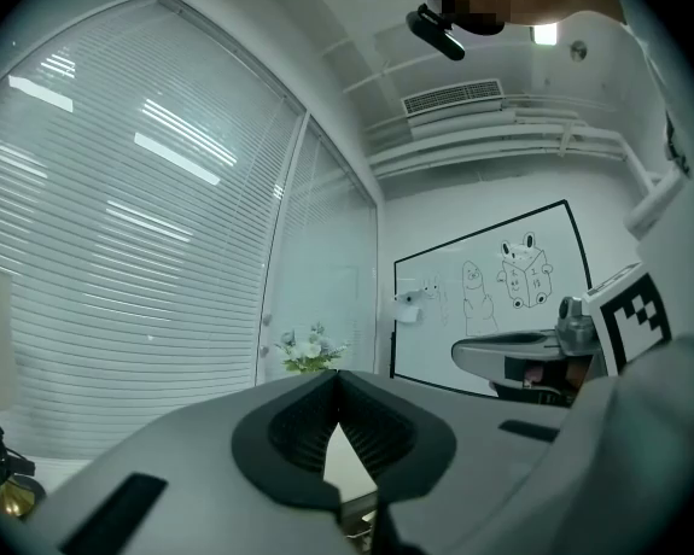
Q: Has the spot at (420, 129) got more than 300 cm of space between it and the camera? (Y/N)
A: N.
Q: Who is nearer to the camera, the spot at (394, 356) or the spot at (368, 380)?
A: The spot at (368, 380).
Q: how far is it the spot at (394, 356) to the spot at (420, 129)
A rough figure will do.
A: 192 cm.
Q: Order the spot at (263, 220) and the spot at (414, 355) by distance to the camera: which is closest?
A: The spot at (263, 220).
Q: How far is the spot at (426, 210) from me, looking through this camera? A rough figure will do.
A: 170 cm.
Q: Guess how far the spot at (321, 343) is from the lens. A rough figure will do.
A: 45 cm.
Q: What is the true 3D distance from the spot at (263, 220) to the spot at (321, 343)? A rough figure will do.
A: 47 cm.
